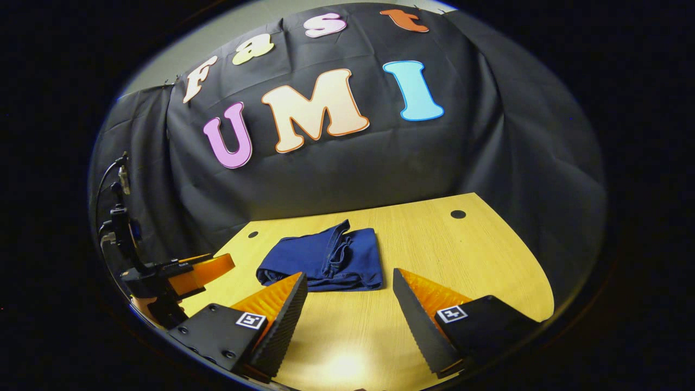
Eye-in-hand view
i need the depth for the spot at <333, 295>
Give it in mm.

354 mm

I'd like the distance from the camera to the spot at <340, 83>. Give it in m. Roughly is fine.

0.45 m

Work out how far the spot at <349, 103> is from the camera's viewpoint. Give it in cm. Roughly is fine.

49 cm

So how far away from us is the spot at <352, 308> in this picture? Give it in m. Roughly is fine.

0.31 m

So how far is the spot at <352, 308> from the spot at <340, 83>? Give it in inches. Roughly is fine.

28 in

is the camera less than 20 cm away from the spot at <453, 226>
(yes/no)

no

